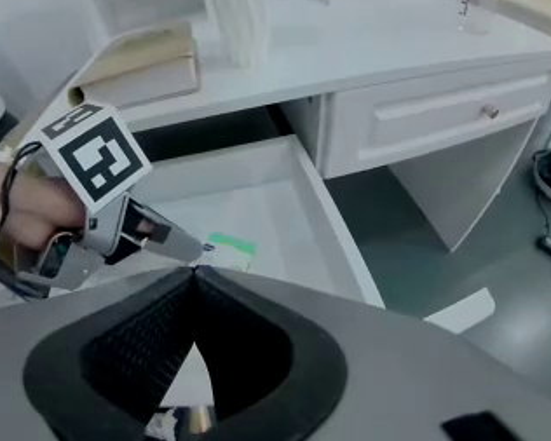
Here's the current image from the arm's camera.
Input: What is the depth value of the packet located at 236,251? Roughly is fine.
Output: Approximately 37 centimeters.
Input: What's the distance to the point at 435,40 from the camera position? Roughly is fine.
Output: Approximately 33 centimeters.
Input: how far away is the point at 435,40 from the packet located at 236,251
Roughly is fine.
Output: Approximately 43 centimeters.
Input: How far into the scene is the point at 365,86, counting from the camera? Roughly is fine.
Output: Approximately 29 centimeters.
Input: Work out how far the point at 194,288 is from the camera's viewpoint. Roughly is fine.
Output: Approximately 11 centimeters.
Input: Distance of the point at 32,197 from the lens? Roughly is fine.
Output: Approximately 15 centimeters.
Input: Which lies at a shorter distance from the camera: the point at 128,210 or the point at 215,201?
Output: The point at 128,210.
